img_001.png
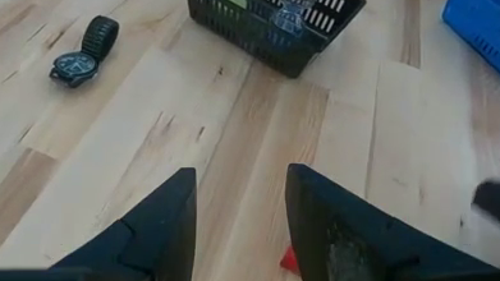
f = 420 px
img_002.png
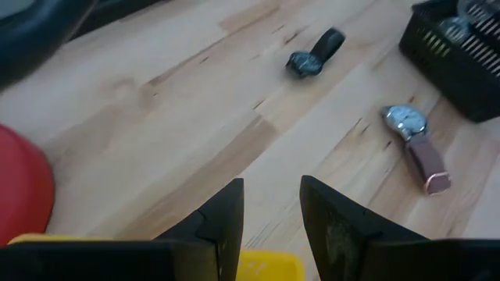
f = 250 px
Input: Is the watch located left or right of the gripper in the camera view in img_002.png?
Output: Right
